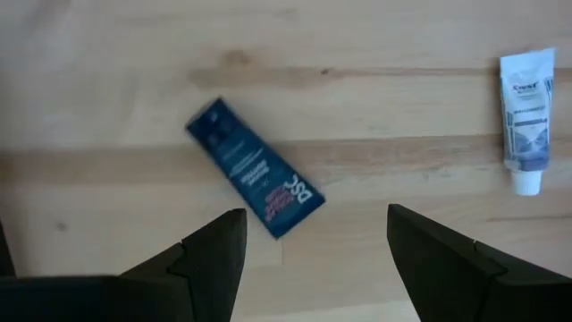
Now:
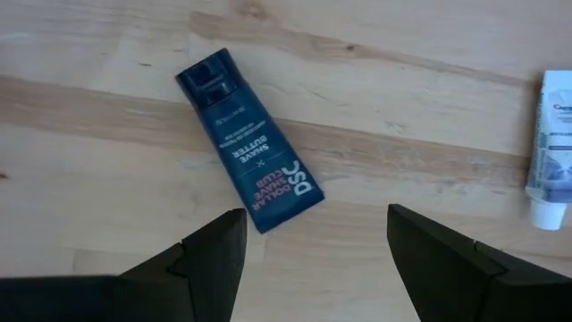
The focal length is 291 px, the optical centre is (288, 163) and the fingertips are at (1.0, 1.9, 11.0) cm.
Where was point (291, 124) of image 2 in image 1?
[285, 144]
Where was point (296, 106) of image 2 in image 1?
[287, 129]
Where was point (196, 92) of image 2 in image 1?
[203, 136]
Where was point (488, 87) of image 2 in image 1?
[454, 80]
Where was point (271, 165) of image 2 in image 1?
[274, 182]
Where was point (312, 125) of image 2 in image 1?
[303, 142]
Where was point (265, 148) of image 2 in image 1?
[267, 169]
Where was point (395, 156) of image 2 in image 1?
[381, 154]
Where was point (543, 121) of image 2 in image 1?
[507, 101]
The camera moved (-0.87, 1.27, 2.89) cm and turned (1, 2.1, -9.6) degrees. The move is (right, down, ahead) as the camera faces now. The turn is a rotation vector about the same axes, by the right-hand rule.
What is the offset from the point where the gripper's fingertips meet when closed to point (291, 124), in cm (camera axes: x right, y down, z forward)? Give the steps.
Same point in image 1: (285, 144)
Lens distortion: small
Corrected for the turn = (285, 144) rotated by (-1, -2.1, 9.6) degrees = (277, 148)
Parallax in y = 148 - 124 = 24 px
Pixels from centre = 148 - 163 = -15 px
Depth = (focal length * move down - pixels from centre * move ahead) / parallax = (291 * 1.27 - (-15) * 2.89) / 24 = (369.57 - (-43.35)) / 24 = 412.92 / 24 = 17.2 cm
Right of the camera = (x - centre x) * depth / focal length = (291 - 288) * 17.2 / 291 = 0.2 cm
Down from the camera = (y - centre y) * depth / focal length = (124 - 163) * 17.2 / 291 = -2.3 cm
From the fingertips = (right, down, depth) - fingertips = (0.2, -2.3, 17.2) - (1.0, 1.9, 11.0) = (-0.8, -4.2, 6.2) cm
Would the fingertips close on that exact spot? no
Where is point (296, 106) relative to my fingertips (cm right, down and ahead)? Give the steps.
Same point in image 1: (287, 129)
Lens distortion: small
Corrected for the turn = (287, 129) rotated by (-1, -2.1, 9.6) degrees = (282, 134)
Parallax in y = 134 - 106 = 28 px
Pixels from centre = 134 - 163 = -29 px
Depth = (focal length * move down - pixels from centre * move ahead) / parallax = (291 * 1.27 - (-29) * 2.89) / 28 = (369.57 - (-83.81)) / 28 = 453.38 / 28 = 16.2 cm
Right of the camera = (x - centre x) * depth / focal length = (296 - 288) * 16.2 / 291 = 0.4 cm
Down from the camera = (y - centre y) * depth / focal length = (106 - 163) * 16.2 / 291 = -3.2 cm
From the fingertips = (right, down, depth) - fingertips = (0.4, -3.2, 16.2) - (1.0, 1.9, 11.0) = (-0.6, -5.1, 5.2) cm
Would the fingertips close on that exact spot? no
